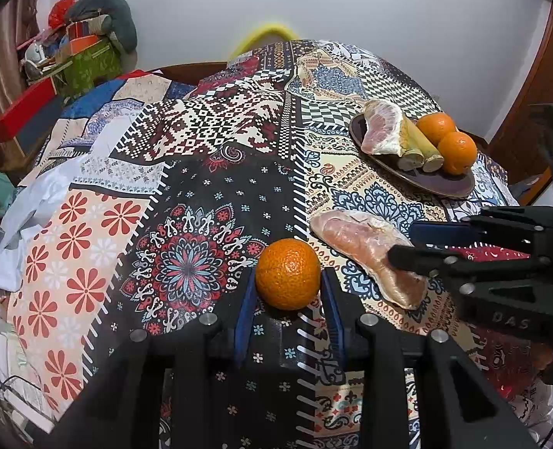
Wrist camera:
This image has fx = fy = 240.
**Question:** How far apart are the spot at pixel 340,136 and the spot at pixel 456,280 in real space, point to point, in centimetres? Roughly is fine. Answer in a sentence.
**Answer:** The 3D distance between the spot at pixel 340,136 and the spot at pixel 456,280 comes to 22 cm.

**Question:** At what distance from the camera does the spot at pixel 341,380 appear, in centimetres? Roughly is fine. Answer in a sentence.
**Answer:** The spot at pixel 341,380 sits 11 cm from the camera.

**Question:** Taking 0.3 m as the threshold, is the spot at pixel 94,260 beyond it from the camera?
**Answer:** No

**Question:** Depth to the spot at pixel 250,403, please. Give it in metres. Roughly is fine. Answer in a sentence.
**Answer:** The spot at pixel 250,403 appears at a camera distance of 0.10 m.

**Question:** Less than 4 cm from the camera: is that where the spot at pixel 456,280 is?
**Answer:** No

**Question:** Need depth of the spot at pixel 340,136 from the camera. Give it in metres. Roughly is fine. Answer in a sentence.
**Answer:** The z-distance from the camera to the spot at pixel 340,136 is 0.26 m.

